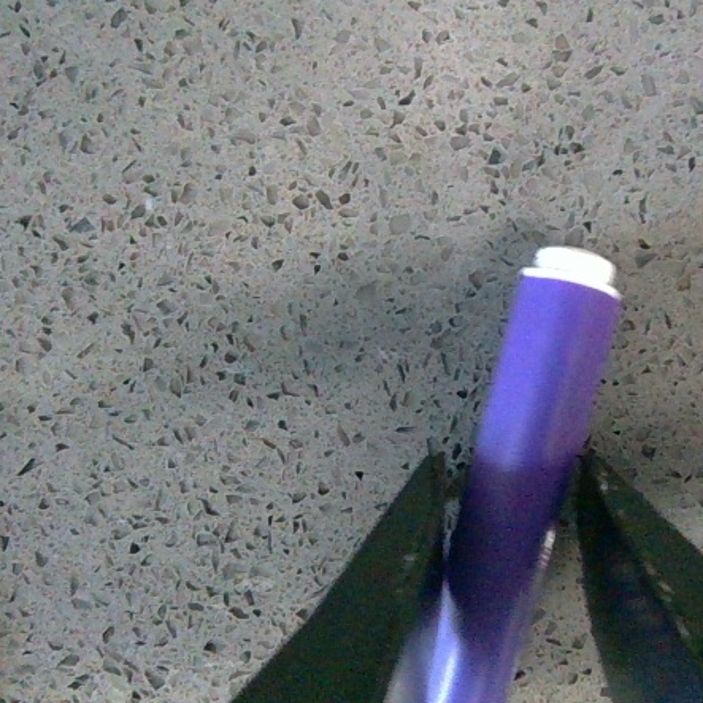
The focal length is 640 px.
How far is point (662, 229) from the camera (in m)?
0.10
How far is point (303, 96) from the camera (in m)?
0.10
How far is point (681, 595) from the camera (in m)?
0.07
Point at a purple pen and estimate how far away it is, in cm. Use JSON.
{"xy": [459, 662], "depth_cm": 9.3}
